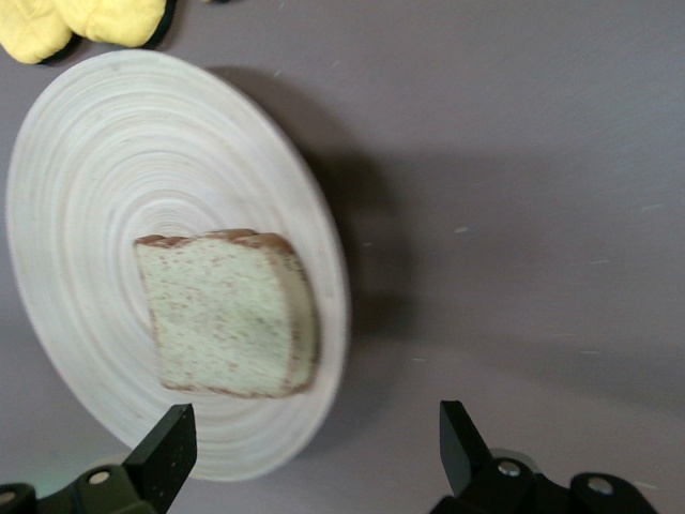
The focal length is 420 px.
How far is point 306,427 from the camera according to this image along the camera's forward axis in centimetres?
25.9

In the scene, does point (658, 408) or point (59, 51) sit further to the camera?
point (59, 51)

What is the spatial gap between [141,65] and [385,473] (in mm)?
311

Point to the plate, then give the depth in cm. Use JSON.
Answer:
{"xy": [96, 214], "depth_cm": 31.7}

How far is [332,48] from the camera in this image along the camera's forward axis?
0.24 m

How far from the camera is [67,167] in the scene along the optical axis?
0.30 meters

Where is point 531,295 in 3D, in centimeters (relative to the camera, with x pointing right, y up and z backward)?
(10.3, -2.0, -22.7)

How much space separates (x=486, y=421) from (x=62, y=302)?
340 mm

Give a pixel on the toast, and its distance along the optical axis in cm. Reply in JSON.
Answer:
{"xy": [225, 316], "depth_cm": 26.8}

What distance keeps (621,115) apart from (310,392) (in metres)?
0.22

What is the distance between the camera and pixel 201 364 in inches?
11.35

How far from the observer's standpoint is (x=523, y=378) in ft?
0.79

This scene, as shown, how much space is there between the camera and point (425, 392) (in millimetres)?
267

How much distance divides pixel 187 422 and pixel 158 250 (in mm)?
172

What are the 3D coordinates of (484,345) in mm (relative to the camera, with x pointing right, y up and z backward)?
(82, -51, -244)

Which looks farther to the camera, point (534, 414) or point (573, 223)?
point (534, 414)

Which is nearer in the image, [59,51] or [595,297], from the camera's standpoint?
[595,297]

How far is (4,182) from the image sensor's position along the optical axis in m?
0.39

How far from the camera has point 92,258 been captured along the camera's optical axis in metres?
0.33
